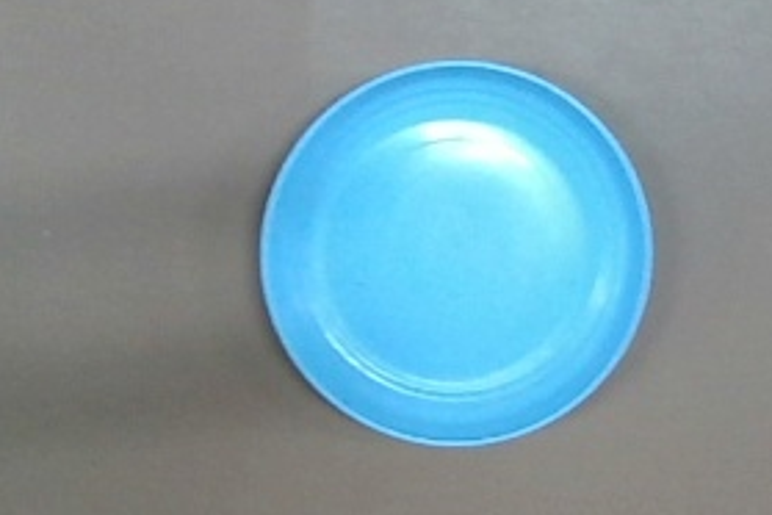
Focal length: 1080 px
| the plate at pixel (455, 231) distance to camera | 55.1 cm |
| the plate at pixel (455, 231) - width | 19.7 cm |
